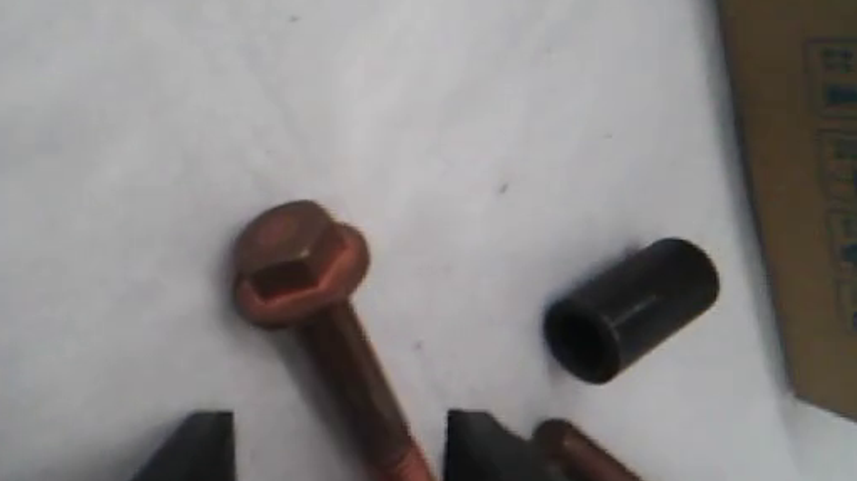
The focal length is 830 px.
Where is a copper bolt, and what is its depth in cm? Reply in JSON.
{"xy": [327, 299], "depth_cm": 10.4}
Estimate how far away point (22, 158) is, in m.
0.09
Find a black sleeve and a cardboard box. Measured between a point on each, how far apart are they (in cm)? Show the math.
Black sleeve: pixel (631, 309), depth: about 14.5 cm
Cardboard box: pixel (800, 138), depth: about 16.2 cm
Offset across the image: about 5.0 cm
Depth offset = 16.2 - 14.5 = 1.7 cm
Straight-line distance = sqrt(offset across the image^2 + depth offset^2) = sqrt(5.0^2 + 1.7^2) = 5.3 cm
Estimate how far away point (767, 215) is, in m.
0.18
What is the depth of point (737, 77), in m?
0.17
